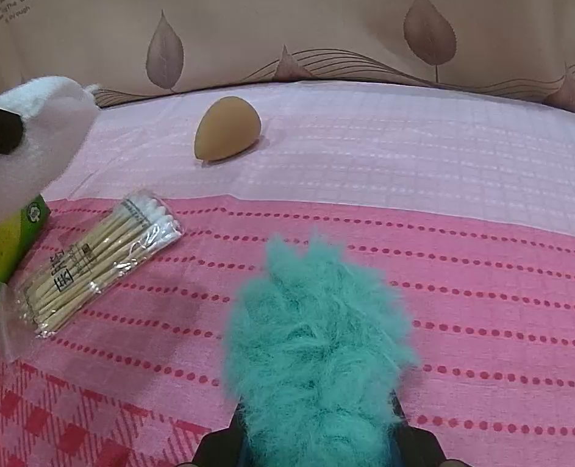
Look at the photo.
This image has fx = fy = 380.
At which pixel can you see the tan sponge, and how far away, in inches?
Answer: (228, 128), 10.0 in
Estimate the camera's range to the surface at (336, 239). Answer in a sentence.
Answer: The z-distance from the camera to the surface at (336, 239) is 7.2 in.
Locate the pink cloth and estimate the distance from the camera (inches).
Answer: (532, 270), 6.0 in
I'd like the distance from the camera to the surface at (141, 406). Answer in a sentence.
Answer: The estimated depth of the surface at (141, 406) from the camera is 5.0 in.
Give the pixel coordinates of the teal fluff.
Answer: (318, 355)
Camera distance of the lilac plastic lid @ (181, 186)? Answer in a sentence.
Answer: I can't see the lilac plastic lid here.
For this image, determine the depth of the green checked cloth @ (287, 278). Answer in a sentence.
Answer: I can't spot any green checked cloth.
